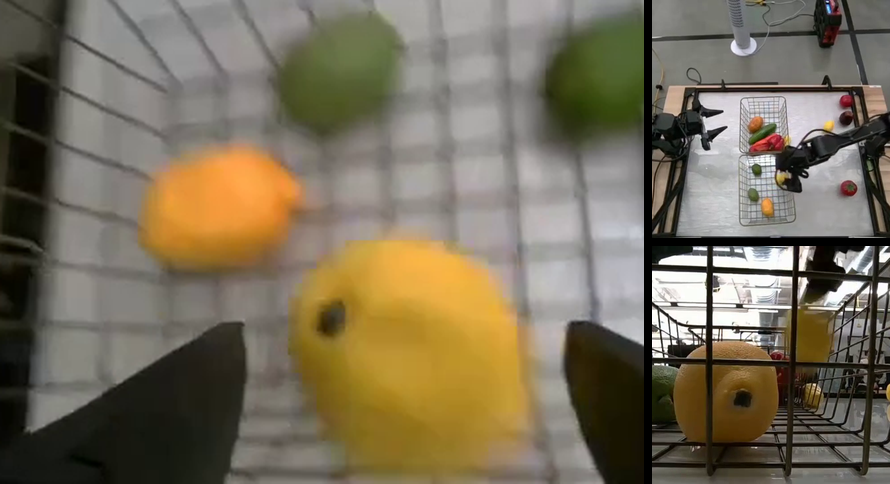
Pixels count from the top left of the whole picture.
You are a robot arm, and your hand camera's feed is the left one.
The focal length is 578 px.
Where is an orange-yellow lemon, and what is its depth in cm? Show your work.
Location: (220, 206)
Endpoints: (142, 208), (301, 208)
Apparent size = 301 - 142 = 159 px
Actual size: about 6.5 cm
Distance from the camera = focal length * actual size / apparent size = 578 * 6.5 / 159 = 23.6 cm
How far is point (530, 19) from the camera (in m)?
0.264
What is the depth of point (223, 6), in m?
0.311
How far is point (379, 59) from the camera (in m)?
0.240
